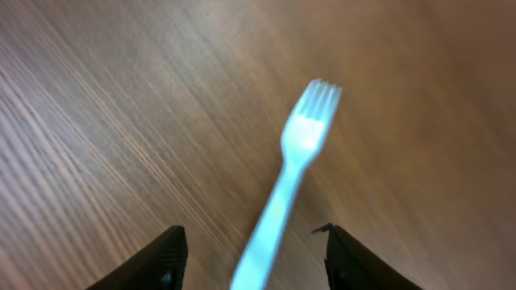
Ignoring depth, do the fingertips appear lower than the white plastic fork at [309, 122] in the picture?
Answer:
Yes.
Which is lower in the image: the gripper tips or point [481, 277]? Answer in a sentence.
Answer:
Point [481, 277] is lower in the image.
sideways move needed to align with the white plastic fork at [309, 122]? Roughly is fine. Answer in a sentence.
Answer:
In the left-right direction, the white plastic fork at [309, 122] is displaced from the claw by 4 cm to the right.
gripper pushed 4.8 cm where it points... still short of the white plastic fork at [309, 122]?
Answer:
yes
